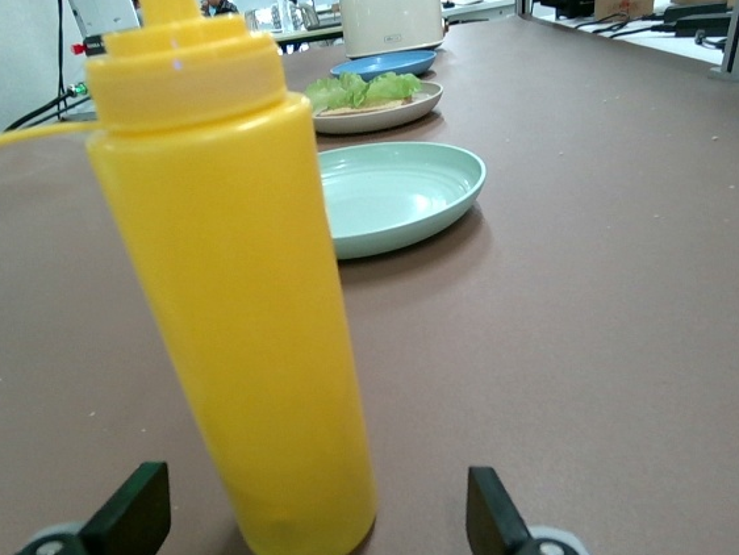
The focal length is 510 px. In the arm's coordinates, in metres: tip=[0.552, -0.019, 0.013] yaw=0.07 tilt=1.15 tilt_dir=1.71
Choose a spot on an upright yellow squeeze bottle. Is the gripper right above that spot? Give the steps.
Upright yellow squeeze bottle: pixel (242, 289)
Spot straight below the gripper: (323, 476)
Error right in the picture ≈ 0.002 m
Error up in the picture ≈ -0.024 m, after correcting for the viewing angle (in raw pixels, the point is above the landing spot)
Picture right, in the arm's axes = (cos(yaw), sin(yaw)) = (cos(0.07), sin(0.07)) = (0.998, 0.070)
Picture up, in the arm's axes = (-sin(yaw), cos(yaw)) = (-0.070, 0.998)
Move = error right * picture right + error up * picture up = 0.002 * (0.998, 0.070) + (-0.024) * (-0.070, 0.998) = (0.004, -0.024) m
Goal = tip + move = (0.552, -0.019) + (0.004, -0.024) = (0.556, -0.043) m
Distance to move = sqrt(0.004^2 + (-0.024)^2) = 0.024 m
Lined up (within 0.02 m)? 0.024 >= 0.02, so no
